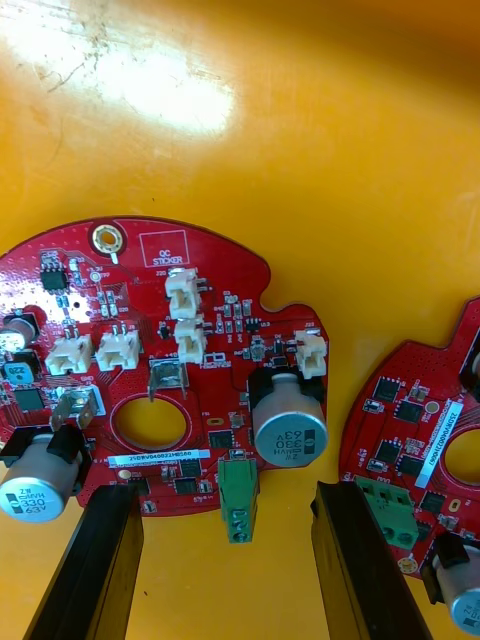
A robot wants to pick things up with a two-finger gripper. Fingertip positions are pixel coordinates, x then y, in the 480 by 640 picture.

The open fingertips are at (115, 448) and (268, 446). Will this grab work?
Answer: No

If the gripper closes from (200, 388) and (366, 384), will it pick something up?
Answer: Yes

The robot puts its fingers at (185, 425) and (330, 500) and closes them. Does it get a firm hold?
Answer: No

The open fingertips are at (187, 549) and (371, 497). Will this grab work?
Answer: No

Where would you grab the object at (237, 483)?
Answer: [[180, 489], [291, 488]]

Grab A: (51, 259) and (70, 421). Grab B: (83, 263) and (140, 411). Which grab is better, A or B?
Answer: B

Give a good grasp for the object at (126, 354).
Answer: [[65, 259], [138, 416]]

